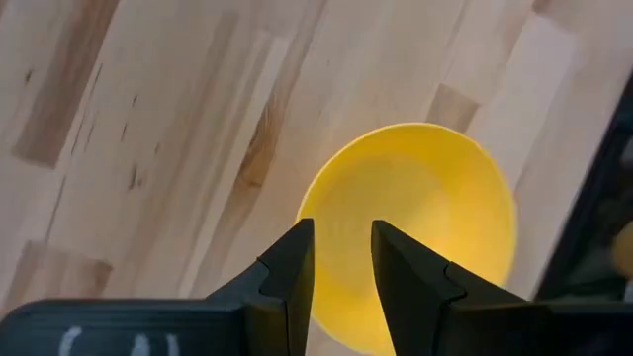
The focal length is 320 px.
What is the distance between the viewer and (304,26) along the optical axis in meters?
0.200

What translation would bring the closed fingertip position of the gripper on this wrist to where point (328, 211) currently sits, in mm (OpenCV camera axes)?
(-4, -1, 81)

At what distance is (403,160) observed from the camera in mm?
189

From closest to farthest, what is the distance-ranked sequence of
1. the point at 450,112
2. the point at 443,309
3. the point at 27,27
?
the point at 443,309 < the point at 27,27 < the point at 450,112

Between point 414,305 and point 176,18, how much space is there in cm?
19.5

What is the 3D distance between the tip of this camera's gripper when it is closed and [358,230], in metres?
0.090

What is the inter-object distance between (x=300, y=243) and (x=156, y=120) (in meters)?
0.145

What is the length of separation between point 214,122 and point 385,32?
0.416ft

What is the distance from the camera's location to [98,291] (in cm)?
18.6

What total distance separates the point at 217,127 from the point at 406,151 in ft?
0.372

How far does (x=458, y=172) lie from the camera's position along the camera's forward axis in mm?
186

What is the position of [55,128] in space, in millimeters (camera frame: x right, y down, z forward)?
(-145, -29, 174)

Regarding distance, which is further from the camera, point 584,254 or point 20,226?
point 584,254

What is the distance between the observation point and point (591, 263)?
26.4 cm

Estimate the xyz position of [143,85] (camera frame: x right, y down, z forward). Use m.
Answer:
(-0.101, -0.055, 0.182)

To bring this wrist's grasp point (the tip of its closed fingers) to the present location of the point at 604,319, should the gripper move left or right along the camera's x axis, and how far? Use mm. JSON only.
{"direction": "right", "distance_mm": 22}

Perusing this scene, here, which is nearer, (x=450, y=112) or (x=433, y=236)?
(x=433, y=236)

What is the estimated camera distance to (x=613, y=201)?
246 mm

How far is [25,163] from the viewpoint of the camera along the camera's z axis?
0.564 ft

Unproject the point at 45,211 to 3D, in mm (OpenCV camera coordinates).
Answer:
(-152, 17, 176)

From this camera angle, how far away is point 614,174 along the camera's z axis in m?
0.239

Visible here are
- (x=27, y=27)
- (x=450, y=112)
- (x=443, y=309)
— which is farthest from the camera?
(x=450, y=112)

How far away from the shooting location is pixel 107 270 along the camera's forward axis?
186mm

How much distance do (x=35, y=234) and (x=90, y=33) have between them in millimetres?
116

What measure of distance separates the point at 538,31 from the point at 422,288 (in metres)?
0.266

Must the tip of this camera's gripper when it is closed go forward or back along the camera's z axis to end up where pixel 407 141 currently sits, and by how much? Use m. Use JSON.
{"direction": "forward", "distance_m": 0.070}

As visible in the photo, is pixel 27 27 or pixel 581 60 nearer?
pixel 27 27
